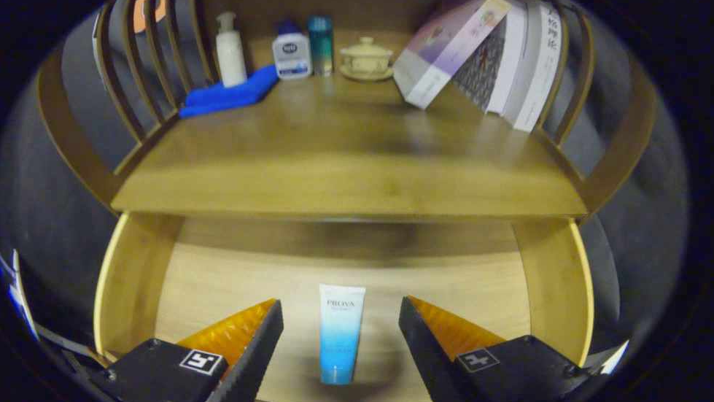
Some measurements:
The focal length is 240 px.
Comparing the wooden worktop at pixel (345, 164) and the white pump bottle at pixel (229, 49), the more distant object is the white pump bottle.
Comparing the folded blue cloth at pixel (229, 94) and the teal can at pixel (321, 45), the more distant object is the teal can.
Comparing the saucer at pixel (367, 77) and point (165, 205), the more distant object is the saucer at pixel (367, 77).
Comparing point (378, 379) and point (502, 79), the more distant object is point (502, 79).
Comparing point (456, 344) and point (503, 330), the more distant object is point (503, 330).
In this image, the depth of point (487, 297) is roughly 211 millimeters.
